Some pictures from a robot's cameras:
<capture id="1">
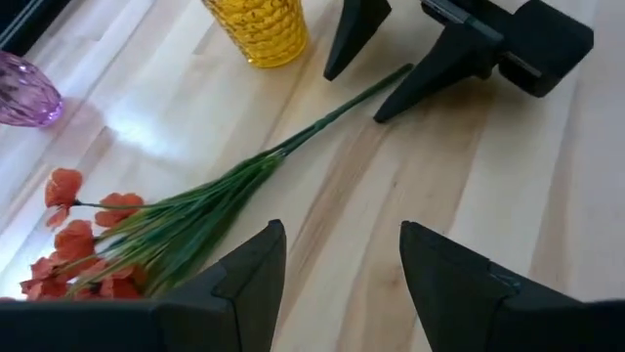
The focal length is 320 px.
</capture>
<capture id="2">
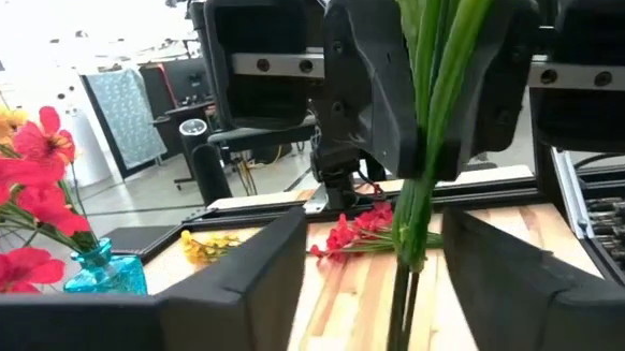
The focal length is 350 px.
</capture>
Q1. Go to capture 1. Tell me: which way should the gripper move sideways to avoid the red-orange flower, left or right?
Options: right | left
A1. right

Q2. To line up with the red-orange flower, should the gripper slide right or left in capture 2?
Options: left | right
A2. left

